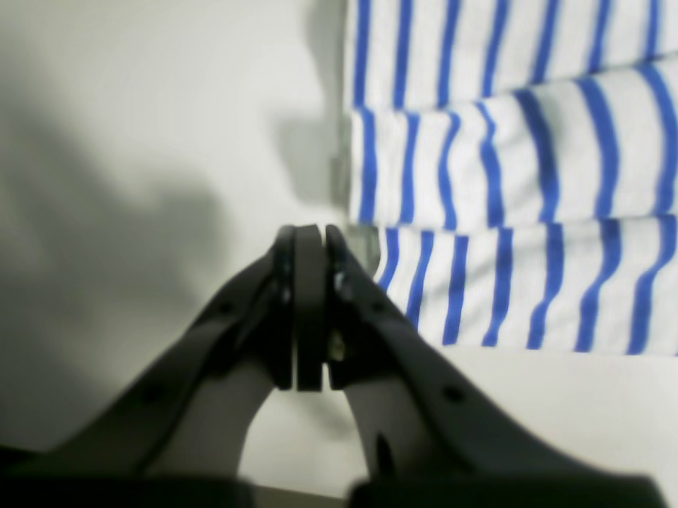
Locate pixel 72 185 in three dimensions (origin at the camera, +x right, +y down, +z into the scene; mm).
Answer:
(-159, -41, 215)

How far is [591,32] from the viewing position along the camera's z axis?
150 millimetres

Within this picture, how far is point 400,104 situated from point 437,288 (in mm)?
81

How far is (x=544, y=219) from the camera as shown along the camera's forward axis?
0.529ft

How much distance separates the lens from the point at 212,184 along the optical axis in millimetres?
197

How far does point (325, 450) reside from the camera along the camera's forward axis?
0.20 meters

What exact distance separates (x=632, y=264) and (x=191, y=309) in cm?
20.4

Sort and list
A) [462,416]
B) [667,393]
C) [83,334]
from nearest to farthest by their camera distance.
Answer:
[462,416]
[667,393]
[83,334]

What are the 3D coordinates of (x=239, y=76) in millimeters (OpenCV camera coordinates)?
(-49, -87, 184)

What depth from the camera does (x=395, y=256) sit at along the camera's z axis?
0.578 feet

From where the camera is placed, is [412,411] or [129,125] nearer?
[412,411]

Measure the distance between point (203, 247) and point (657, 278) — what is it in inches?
7.92

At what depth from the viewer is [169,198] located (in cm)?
20.4

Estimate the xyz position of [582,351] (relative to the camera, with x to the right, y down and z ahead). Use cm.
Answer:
(10.0, 4.0, 16.7)

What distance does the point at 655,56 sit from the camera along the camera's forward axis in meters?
0.15

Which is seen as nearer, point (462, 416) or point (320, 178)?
point (462, 416)

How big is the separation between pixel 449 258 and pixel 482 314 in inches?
1.11

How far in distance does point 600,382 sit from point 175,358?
0.17m

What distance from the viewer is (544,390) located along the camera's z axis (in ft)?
0.57

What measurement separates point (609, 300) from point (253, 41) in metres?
0.19

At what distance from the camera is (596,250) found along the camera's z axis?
160 mm

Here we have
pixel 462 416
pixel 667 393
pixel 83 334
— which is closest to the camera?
pixel 462 416

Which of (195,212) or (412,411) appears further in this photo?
(195,212)
